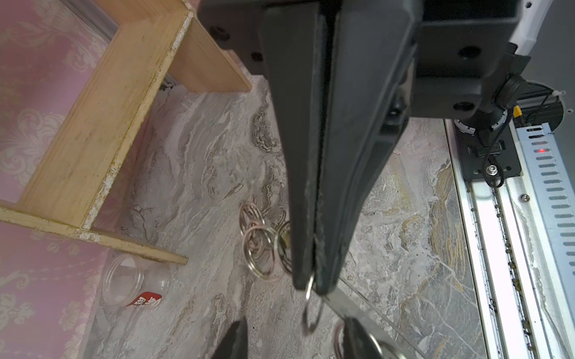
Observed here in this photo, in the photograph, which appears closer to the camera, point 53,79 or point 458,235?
point 458,235

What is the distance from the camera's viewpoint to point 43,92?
60.2cm

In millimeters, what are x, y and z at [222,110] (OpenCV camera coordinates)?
(-156, -157, 699)

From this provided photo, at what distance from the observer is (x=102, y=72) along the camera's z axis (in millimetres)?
547

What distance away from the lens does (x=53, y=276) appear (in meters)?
0.594

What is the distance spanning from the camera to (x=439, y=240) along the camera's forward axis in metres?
0.404

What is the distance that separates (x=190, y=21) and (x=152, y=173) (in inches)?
14.25

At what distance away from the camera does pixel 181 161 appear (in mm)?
690

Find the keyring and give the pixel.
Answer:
[308, 313]

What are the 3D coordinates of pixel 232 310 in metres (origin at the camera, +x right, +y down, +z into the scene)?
(-0.093, 0.207, 0.498)

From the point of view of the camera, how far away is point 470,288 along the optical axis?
14.59 inches

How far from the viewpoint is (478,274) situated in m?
0.374

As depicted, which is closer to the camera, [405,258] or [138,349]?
[405,258]

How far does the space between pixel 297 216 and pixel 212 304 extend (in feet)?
1.615

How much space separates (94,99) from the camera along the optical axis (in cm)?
51.7

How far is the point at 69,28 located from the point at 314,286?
832mm

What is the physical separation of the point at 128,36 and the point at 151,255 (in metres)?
0.394

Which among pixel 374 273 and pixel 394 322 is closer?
pixel 394 322
